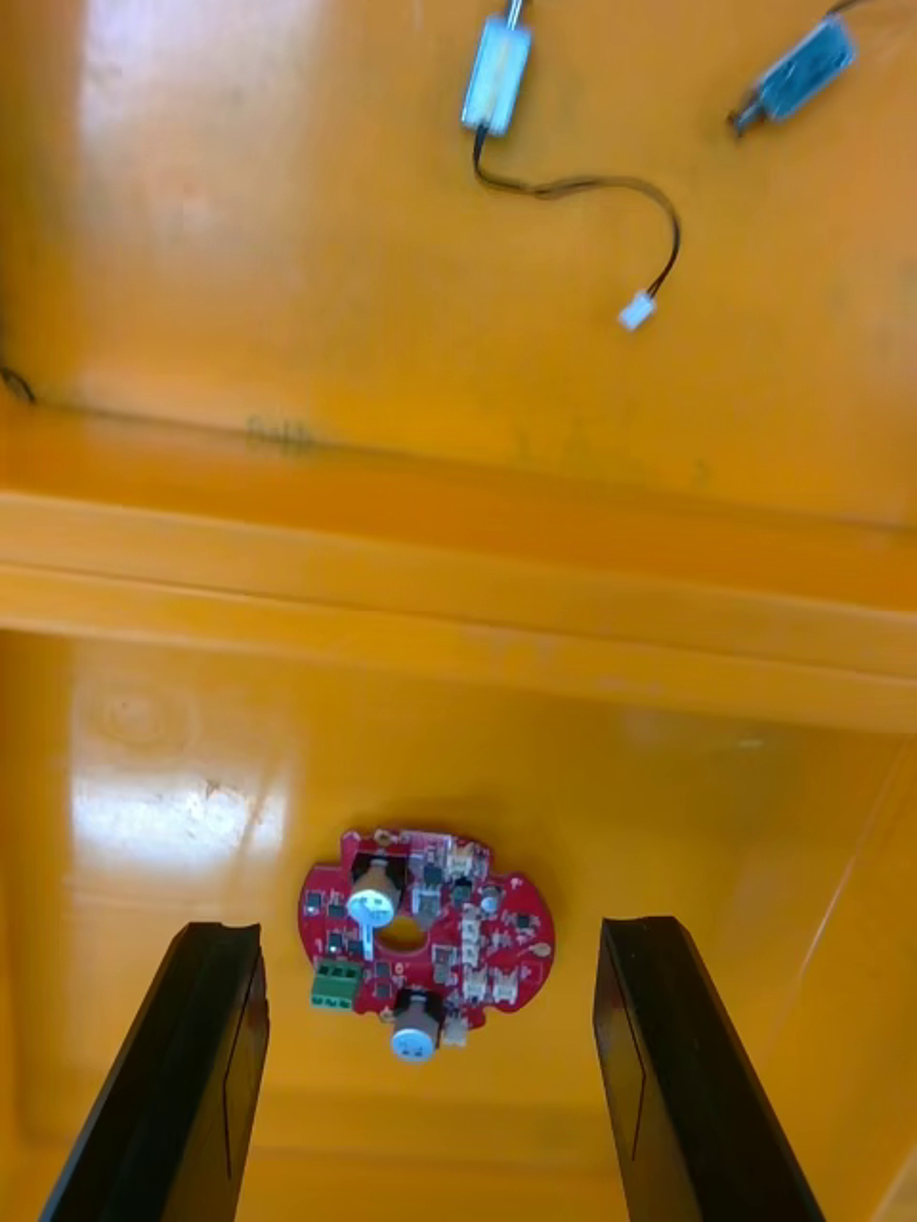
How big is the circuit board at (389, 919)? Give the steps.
Physical size ~ 9.3 cm
Edges: (308, 872), (528, 1001)
Size in pixels = sqrt((528 - 308)**2 + (1001 - 872)**2) = 255 px
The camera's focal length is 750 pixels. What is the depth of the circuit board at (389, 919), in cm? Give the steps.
Depth = focal length * physical size / size in pixels = 750 * 9.3 / 255 = 27.4 cm
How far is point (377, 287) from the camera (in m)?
0.194
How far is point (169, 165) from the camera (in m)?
0.182
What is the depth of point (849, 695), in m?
0.169
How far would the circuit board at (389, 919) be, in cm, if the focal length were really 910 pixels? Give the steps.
Depth = focal length * physical size / size in pixels = 910 * 9.3 / 255 = 33.2 cm
